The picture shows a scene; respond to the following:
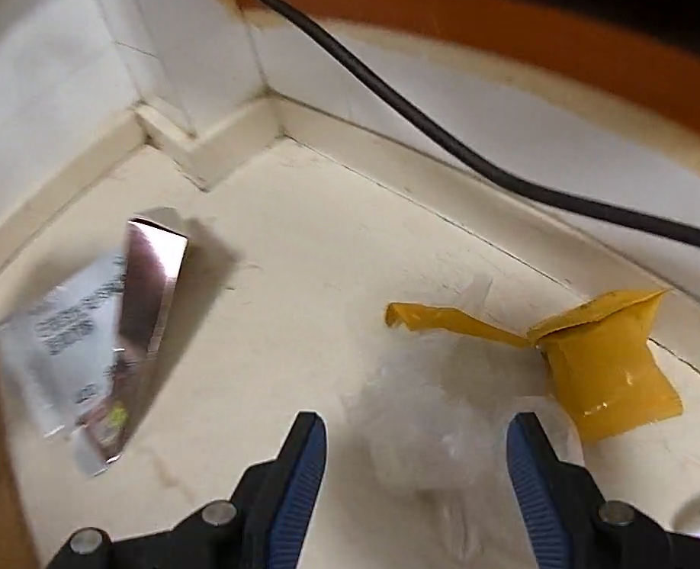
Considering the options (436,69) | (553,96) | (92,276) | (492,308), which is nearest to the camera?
(553,96)

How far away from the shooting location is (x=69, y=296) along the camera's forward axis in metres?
0.267

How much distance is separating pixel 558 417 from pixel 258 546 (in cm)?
12.8

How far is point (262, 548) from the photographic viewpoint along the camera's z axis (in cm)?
7.0

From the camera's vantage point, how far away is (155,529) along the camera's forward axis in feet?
0.636

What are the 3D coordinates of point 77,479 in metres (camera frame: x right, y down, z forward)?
(-0.160, 0.107, 0.219)

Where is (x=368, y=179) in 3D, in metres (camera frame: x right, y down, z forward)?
(0.012, -0.071, 0.315)

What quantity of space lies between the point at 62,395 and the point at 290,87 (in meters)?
0.255

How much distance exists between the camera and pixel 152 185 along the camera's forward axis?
382 mm

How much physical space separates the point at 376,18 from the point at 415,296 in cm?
14.4

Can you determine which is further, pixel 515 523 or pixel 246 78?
pixel 246 78

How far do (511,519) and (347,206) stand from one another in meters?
0.211

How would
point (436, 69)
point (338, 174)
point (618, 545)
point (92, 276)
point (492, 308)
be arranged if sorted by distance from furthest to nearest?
point (338, 174) → point (92, 276) → point (492, 308) → point (436, 69) → point (618, 545)

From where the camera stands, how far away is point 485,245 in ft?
0.840

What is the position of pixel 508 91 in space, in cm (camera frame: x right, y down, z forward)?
(6.3, -8.0, 17.3)

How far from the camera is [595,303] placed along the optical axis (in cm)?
18.9

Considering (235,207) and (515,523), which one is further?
(235,207)

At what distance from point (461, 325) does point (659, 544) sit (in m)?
0.157

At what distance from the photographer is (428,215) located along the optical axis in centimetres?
28.1

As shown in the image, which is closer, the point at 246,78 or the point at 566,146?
the point at 566,146

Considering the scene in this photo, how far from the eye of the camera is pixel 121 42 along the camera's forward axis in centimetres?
34.0

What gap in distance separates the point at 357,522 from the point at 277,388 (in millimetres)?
79

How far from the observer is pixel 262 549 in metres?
0.070
